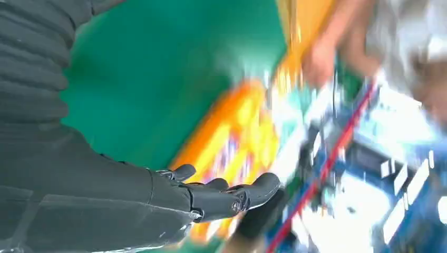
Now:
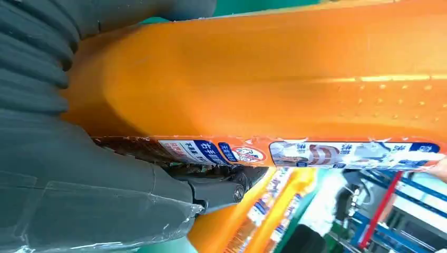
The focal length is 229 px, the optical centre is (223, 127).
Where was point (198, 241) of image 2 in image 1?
hidden
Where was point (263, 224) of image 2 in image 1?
hidden
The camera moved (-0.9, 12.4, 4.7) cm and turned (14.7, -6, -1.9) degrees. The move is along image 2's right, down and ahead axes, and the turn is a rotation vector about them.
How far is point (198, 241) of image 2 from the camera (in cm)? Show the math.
Same point in image 1: hidden, so can't triangulate
Depth by eye ≈ 29.6 cm
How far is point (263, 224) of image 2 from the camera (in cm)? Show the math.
Same point in image 1: hidden, so can't triangulate
Depth by eye ≈ 39.0 cm
